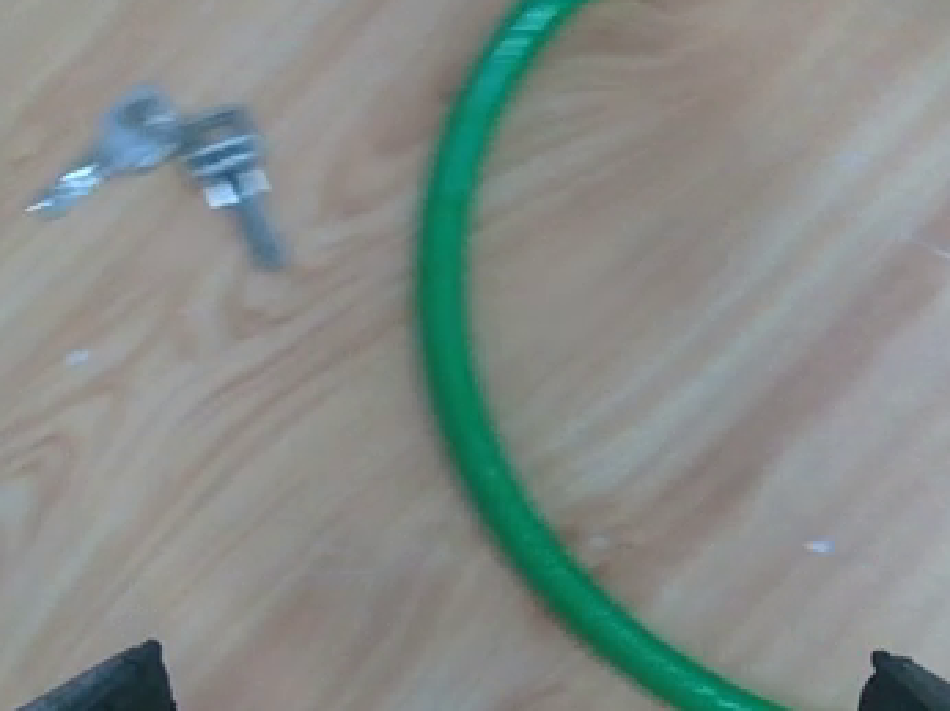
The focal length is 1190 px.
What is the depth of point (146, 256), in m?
0.29
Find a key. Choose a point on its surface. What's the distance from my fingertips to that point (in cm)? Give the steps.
Where the fingertips would meet: pixel (515, 675), depth ≈ 14.9 cm
Key: pixel (138, 141), depth ≈ 28.9 cm
Ahead = object depth − fingertip depth = 28.9 − 14.9 = 14.0 cm
Right of the fingertips ≈ -9.4 cm
Down from the fingertips ≈ -11.4 cm
Straight-line distance = √(ahead² + right² + down²) = √(14.0² + (-9.4)² + (-11.4)²) = 20.4 cm
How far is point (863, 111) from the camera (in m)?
0.28
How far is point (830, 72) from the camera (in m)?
0.28
